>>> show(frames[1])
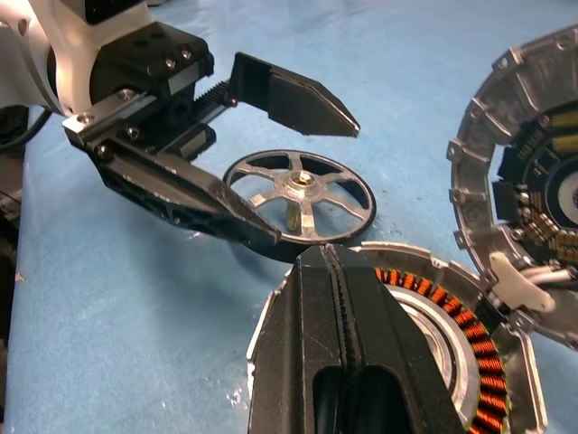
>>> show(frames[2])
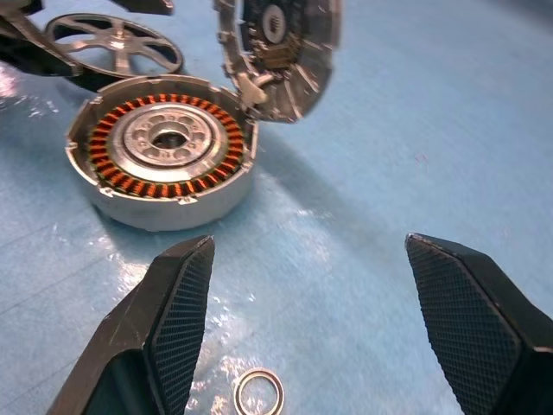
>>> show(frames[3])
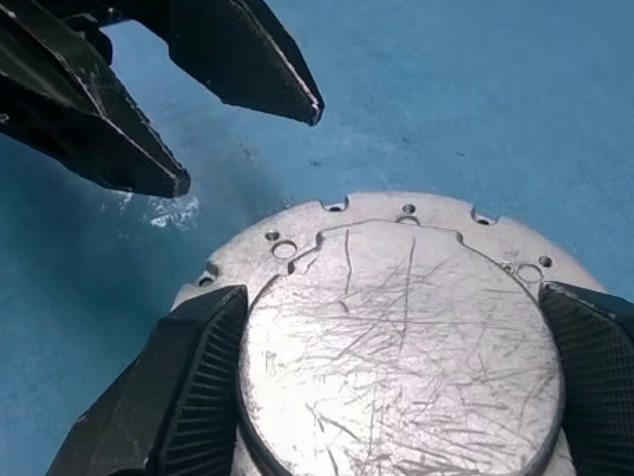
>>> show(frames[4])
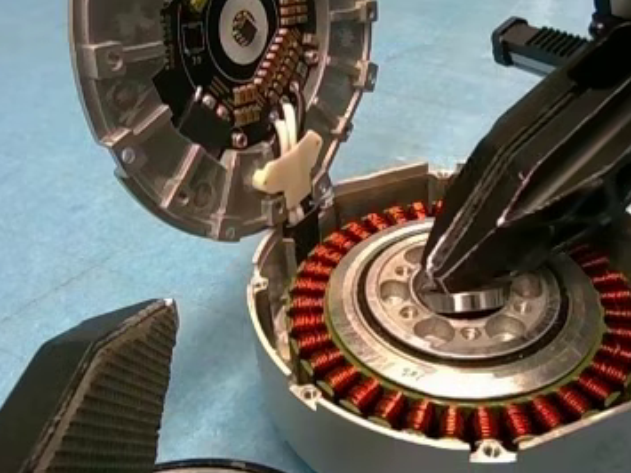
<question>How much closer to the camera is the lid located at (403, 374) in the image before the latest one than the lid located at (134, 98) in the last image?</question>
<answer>4 cm</answer>
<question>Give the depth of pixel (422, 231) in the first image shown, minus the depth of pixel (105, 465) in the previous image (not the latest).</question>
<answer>14 cm</answer>
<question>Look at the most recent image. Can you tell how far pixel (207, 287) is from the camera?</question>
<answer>about 20 cm</answer>
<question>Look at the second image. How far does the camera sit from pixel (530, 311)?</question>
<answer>about 6 cm</answer>
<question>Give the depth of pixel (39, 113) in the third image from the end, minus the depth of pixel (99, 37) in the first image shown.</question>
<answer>7 cm</answer>
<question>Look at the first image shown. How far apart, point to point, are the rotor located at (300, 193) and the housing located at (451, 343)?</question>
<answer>about 10 cm</answer>
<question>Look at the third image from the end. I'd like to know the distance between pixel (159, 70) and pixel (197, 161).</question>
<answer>about 13 cm</answer>
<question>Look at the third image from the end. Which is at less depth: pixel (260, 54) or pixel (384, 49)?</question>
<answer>pixel (260, 54)</answer>
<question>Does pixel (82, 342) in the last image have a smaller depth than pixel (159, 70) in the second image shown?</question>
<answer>yes</answer>
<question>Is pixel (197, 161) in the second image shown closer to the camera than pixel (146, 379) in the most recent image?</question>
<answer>no</answer>
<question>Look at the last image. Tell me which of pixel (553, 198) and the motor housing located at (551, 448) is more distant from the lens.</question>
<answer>pixel (553, 198)</answer>
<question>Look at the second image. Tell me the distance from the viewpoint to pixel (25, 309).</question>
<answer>about 16 cm</answer>
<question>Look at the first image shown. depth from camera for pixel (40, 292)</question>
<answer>about 21 cm</answer>
